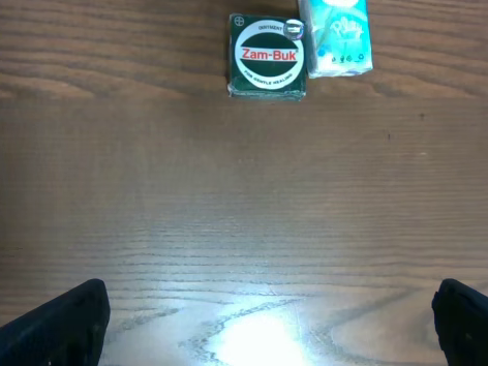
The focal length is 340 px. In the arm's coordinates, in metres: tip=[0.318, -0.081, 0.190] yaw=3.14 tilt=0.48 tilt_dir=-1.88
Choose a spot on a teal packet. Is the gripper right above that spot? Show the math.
Teal packet: at (334, 12)
Spot straight below the gripper: (233, 219)
Offset right in the picture: about 0.078 m
Offset up in the picture: about 0.168 m
Picture right, in the arm's axes = (cos(yaw), sin(yaw)) = (cos(3.14), sin(3.14)) = (-1.000, 0.002)
Picture up, in the arm's axes = (-sin(yaw), cos(yaw)) = (-0.002, -1.000)
Move = offset right * picture right + offset up * picture up = 0.078 * (-1.000, 0.002) + 0.168 * (-0.002, -1.000) = (-0.078, -0.168) m
Target = tip + move = (0.318, -0.081) + (-0.078, -0.168) = (0.240, -0.249) m
Length of the move = sqrt((-0.078)^2 + (-0.168)^2) = 0.185 m
Lined up (within 0.02 m)? 0.185 >= 0.02, so no
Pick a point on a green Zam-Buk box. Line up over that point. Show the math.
Green Zam-Buk box: at (268, 60)
Spot straight below the gripper: (233, 219)
Offset right in the picture: about 0.026 m
Offset up in the picture: about 0.130 m
Picture right, in the arm's axes = (cos(yaw), sin(yaw)) = (cos(3.14), sin(3.14)) = (-1.000, 0.002)
Picture up, in the arm's axes = (-sin(yaw), cos(yaw)) = (-0.002, -1.000)
Move = offset right * picture right + offset up * picture up = 0.026 * (-1.000, 0.002) + 0.130 * (-0.002, -1.000) = (-0.026, -0.130) m
Target = tip + move = (0.318, -0.081) + (-0.026, -0.130) = (0.292, -0.211) m
Length of the move = sqrt((-0.026)^2 + (-0.130)^2) = 0.133 m
Lined up to begin with (within 0.02 m)? 0.133 >= 0.02, so no
